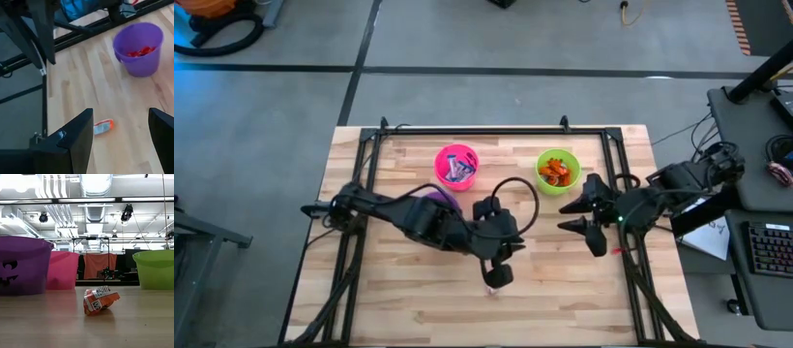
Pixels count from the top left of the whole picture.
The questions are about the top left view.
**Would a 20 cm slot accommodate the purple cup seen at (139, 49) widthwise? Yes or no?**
Yes

